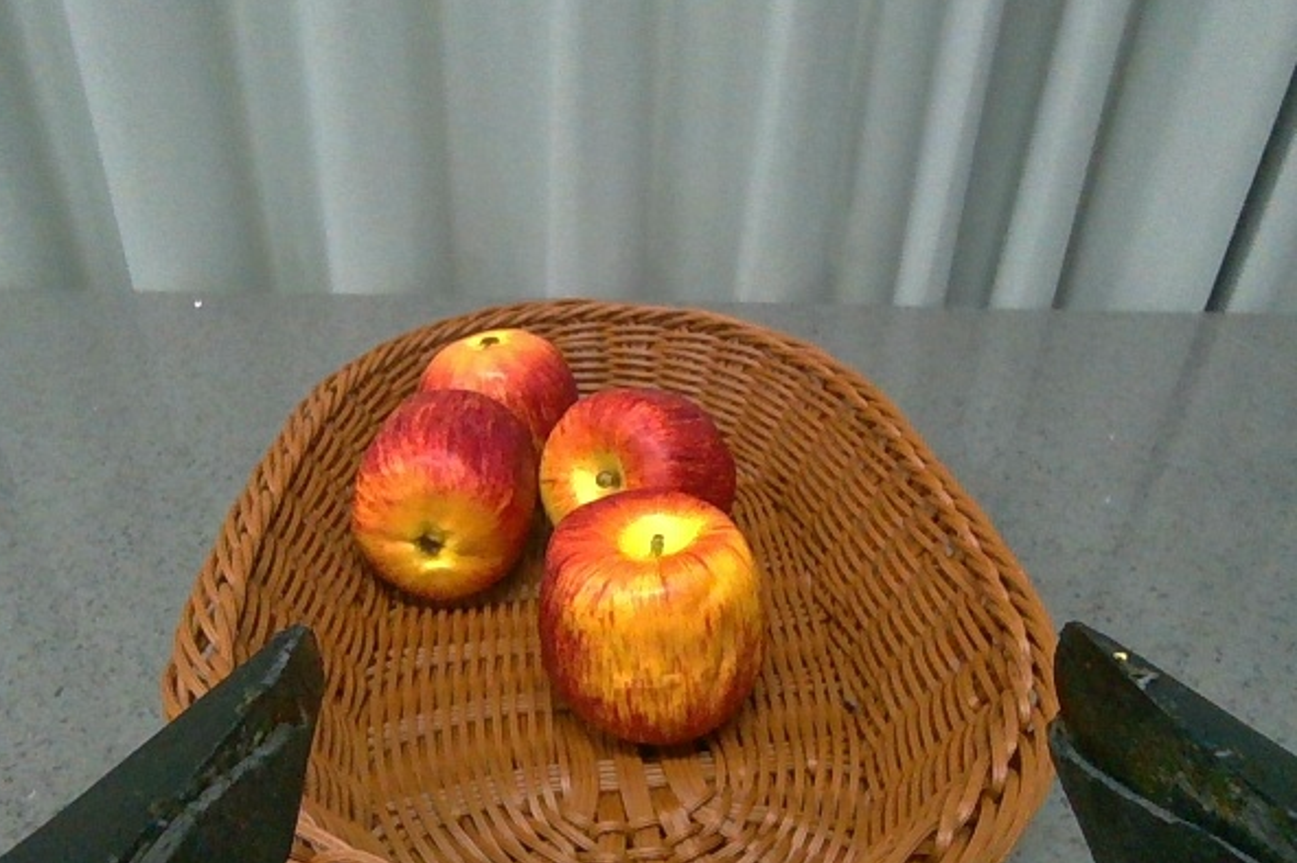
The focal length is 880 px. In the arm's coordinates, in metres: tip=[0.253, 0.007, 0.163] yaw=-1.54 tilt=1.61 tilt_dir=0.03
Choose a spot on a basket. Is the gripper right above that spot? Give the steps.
Basket: pixel (476, 831)
Where the gripper would land: below the picture
Gap right in the picture: about -0.037 m
Gap up in the picture: about 0.083 m
Picture right, in the arm's axes = (cos(yaw), sin(yaw)) = (cos(-1.54), sin(-1.54)) = (0.031, -1.000)
Picture up, in the arm's axes = (-sin(yaw), cos(yaw)) = (1.000, 0.031)
Move = gap right * picture right + gap up * picture up = -0.037 * (0.031, -1.000) + 0.083 * (1.000, 0.031) = (0.082, 0.040) m
New position = tip + move = (0.253, 0.007) + (0.082, 0.040) = (0.335, 0.047) m
Distance to move = sqrt(0.082^2 + 0.040^2) = 0.091 m
Lined up (within 0.02 m)? 0.091 >= 0.02, so no
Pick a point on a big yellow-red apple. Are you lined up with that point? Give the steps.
Big yellow-red apple: pixel (651, 629)
Where the gripper would land: below the picture
Gap right in the picture: about 0.009 m
Gap up in the picture: about 0.109 m
Picture right, in the arm's axes = (cos(yaw), sin(yaw)) = (cos(-1.54), sin(-1.54)) = (0.031, -1.000)
Picture up, in the arm's axes = (-sin(yaw), cos(yaw)) = (1.000, 0.031)
Move = gap right * picture right + gap up * picture up = 0.009 * (0.031, -1.000) + 0.109 * (1.000, 0.031) = (0.109, -0.006) m
New position = tip + move = (0.253, 0.007) + (0.109, -0.006) = (0.362, 0.001) m
Distance to move = sqrt(0.109^2 + (-0.006)^2) = 0.109 m
Lined up (within 0.02 m)? 0.109 >= 0.02, so no
